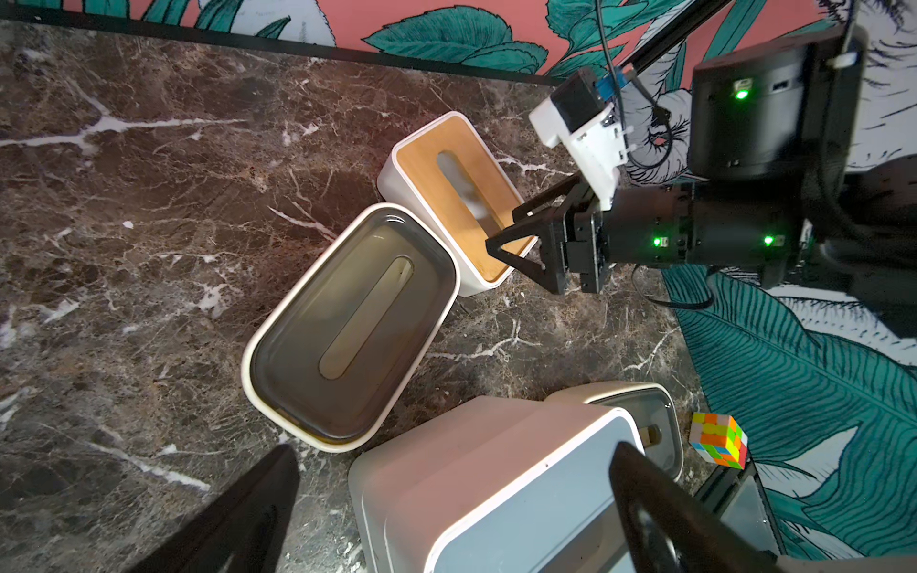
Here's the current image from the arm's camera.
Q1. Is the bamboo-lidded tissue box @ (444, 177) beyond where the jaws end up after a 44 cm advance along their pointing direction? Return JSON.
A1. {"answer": false}

